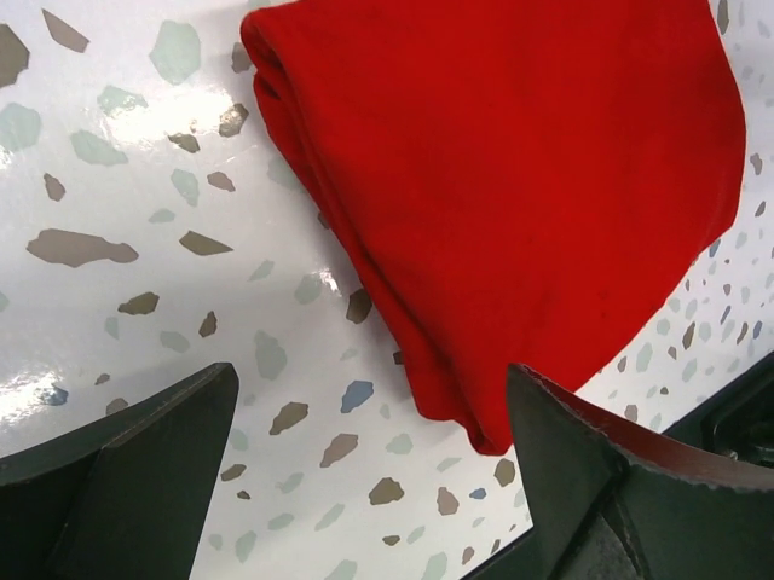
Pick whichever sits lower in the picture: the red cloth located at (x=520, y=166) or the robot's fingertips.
The robot's fingertips

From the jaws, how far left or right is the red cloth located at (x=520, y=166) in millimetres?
Right 64mm

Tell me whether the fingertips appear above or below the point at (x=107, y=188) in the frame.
Below

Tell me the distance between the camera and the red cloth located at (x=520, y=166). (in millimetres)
Around 208mm

